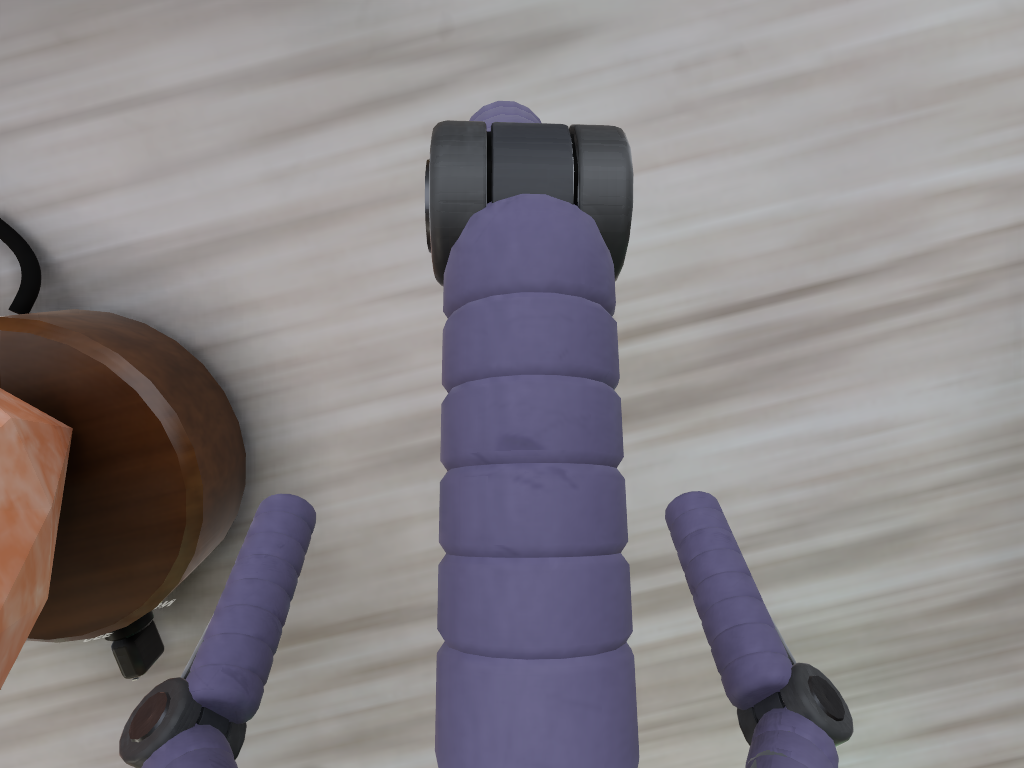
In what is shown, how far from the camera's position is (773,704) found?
4.31 inches

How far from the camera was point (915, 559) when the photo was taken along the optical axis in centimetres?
27.0

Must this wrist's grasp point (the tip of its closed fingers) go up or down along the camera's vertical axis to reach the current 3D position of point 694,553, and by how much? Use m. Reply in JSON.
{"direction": "down", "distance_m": 0.031}

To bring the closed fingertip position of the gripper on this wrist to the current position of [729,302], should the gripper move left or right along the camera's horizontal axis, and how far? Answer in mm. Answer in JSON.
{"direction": "right", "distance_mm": 94}

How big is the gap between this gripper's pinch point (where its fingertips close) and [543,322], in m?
0.09

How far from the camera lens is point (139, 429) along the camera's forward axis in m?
0.20

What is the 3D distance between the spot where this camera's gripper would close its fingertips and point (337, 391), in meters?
0.14

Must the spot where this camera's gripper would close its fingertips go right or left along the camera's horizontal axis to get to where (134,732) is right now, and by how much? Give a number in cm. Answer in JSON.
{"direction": "left", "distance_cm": 6.1}

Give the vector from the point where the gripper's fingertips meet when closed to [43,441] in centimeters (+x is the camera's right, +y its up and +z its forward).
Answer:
(-13.6, -1.0, 4.4)

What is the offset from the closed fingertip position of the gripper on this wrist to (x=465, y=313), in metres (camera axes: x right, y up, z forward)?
(0.000, 0.012, -0.088)

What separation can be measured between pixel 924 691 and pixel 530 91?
1.082ft

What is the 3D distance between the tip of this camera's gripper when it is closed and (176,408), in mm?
140

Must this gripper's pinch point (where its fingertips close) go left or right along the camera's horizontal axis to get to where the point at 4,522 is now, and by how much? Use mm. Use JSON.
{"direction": "left", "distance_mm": 121}

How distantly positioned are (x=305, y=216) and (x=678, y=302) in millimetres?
156

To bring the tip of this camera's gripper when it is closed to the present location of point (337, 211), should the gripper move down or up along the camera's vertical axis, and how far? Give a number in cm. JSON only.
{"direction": "up", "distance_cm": 7.6}

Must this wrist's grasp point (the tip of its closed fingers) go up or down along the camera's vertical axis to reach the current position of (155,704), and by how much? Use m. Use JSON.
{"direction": "down", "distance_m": 0.049}

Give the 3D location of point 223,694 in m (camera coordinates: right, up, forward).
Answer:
(-0.051, -0.055, 0.103)

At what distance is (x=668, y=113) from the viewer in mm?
231

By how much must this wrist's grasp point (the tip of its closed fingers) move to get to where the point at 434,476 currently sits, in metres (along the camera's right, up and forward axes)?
(-0.030, -0.033, 0.127)

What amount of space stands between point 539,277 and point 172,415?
0.21 m
